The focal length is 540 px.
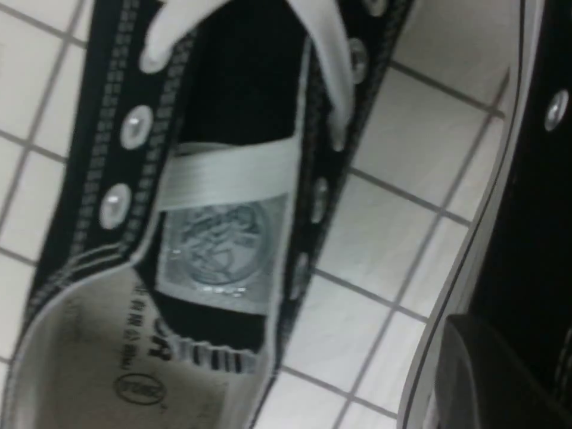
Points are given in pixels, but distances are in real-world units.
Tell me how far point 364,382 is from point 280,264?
115 millimetres

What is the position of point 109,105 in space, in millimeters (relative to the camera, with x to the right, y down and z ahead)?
(-42, -26, 127)

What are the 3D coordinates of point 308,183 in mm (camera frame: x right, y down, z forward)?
(5, -7, 116)

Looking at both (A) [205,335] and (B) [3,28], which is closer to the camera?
(A) [205,335]

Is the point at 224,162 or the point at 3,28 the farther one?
the point at 3,28

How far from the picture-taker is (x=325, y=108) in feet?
0.396

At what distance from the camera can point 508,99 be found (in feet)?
0.647

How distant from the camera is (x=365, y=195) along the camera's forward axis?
200mm

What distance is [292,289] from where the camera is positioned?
11.8 cm

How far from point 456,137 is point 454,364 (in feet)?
0.372

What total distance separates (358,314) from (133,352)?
0.276 feet

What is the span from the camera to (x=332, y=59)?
0.120 metres

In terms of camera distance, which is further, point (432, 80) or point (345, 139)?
point (432, 80)

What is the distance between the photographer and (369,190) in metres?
0.200

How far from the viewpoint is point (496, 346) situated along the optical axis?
98 millimetres

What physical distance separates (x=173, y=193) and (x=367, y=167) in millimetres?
98

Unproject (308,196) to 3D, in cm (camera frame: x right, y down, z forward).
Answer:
(0.5, -0.4, 11.6)

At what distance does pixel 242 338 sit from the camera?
0.117 metres

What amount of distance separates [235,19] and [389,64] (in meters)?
0.089

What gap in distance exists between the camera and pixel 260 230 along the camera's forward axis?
0.115m
